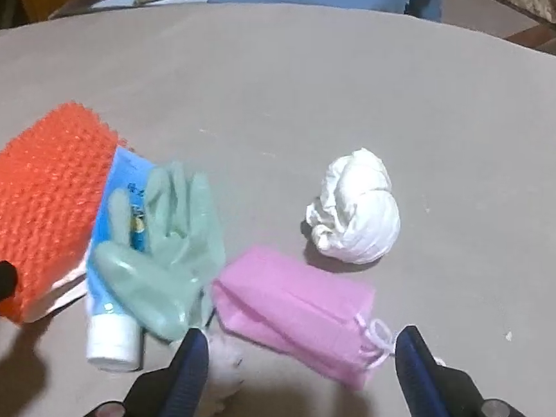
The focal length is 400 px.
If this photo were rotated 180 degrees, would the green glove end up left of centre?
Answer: no
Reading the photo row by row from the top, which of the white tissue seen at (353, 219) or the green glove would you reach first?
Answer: the white tissue
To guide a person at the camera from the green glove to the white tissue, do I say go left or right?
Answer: right
